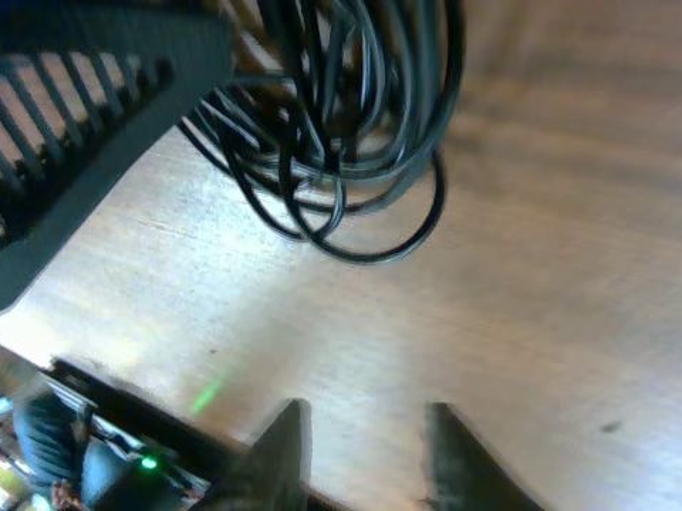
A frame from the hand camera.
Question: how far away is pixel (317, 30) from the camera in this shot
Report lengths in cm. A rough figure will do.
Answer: ~12 cm

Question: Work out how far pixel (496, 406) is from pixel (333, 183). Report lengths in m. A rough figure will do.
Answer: ~0.11 m

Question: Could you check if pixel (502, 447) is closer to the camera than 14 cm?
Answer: no

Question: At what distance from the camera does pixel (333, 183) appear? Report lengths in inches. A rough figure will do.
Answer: ~6 in

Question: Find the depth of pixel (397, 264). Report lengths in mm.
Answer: ~166 mm

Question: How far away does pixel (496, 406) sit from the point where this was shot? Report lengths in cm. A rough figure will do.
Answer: ~18 cm

